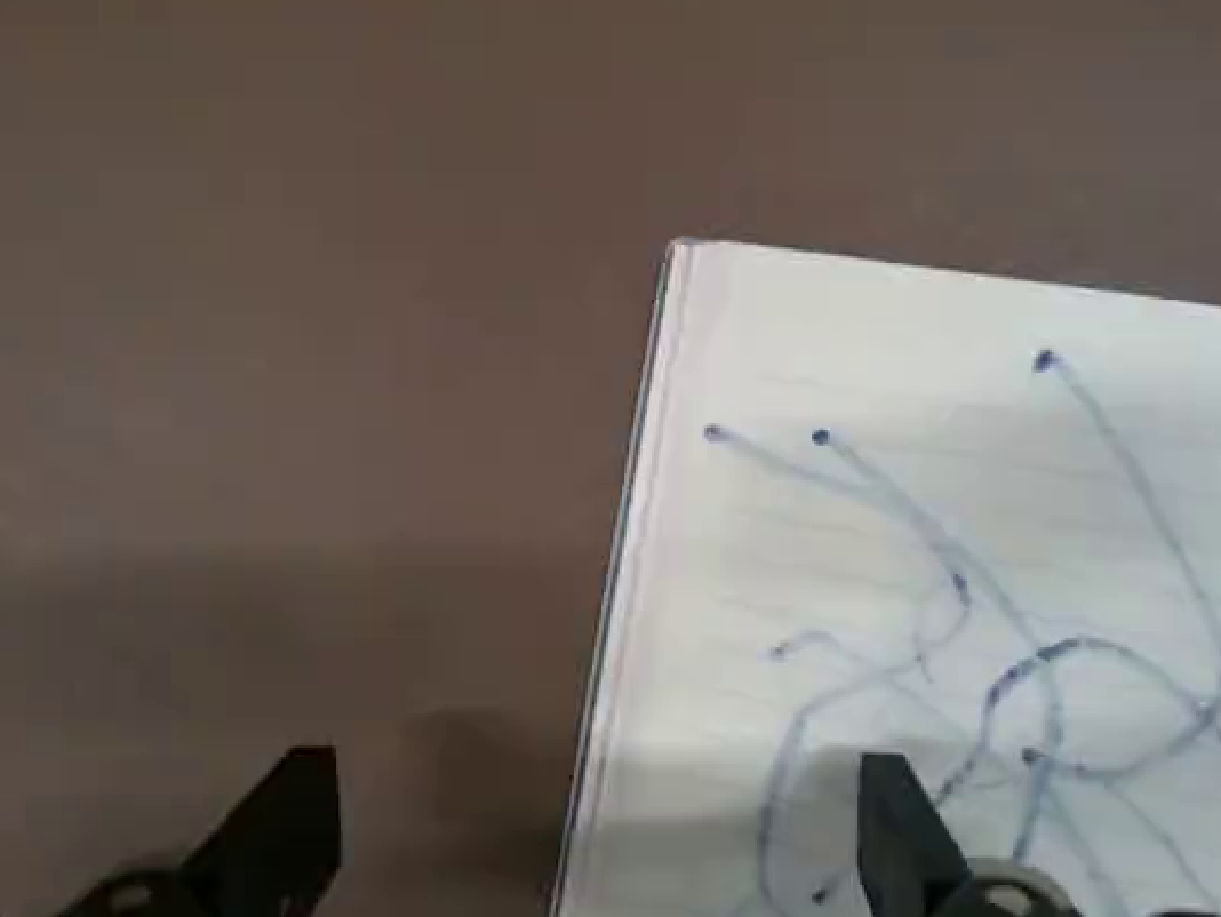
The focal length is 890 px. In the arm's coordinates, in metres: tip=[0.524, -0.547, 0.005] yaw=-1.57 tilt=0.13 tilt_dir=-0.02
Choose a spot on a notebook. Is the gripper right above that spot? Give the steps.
Notebook: at (1030, 538)
Where the gripper would land: (605, 760)
Offset right in the picture ≈ 0.073 m
Offset up in the picture ≈ 0.039 m
Picture right, in the arm's axes = (cos(yaw), sin(yaw)) = (cos(-1.57), sin(-1.57)) = (0.001, -1.000)
Picture up, in the arm's axes = (-sin(yaw), cos(yaw)) = (1.000, 0.001)
Move = offset right × picture right + offset up × picture up = 0.073 × (0.001, -1.000) + 0.039 × (1.000, 0.001) = (0.039, -0.073) m
New position = tip + move = (0.524, -0.547) + (0.039, -0.073) = (0.563, -0.620) m
Distance to move = √(0.039² + (-0.073)²) = 0.083 m
Lined up (within 0.02 m)? 0.083 ≥ 0.02, so no
